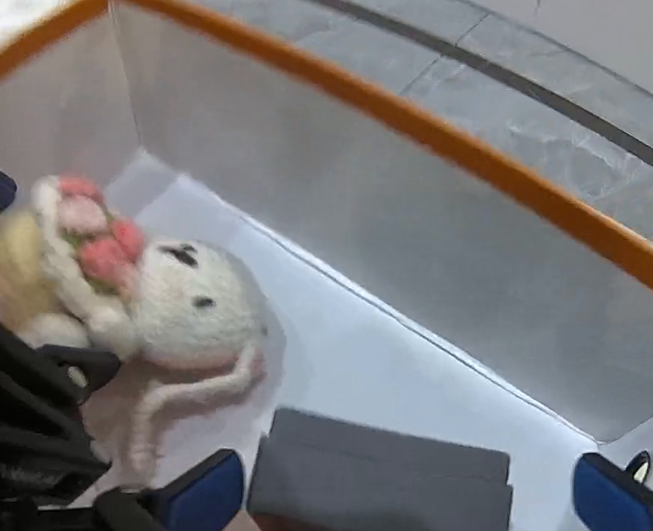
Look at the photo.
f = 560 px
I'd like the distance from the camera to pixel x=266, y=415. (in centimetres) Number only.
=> 23.6
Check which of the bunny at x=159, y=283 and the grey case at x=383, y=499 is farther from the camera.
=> bunny
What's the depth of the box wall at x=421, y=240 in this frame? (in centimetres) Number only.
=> 22.3
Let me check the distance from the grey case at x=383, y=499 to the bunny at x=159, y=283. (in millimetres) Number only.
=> 114
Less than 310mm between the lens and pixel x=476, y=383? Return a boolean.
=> True
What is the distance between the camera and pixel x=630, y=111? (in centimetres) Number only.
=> 102.7
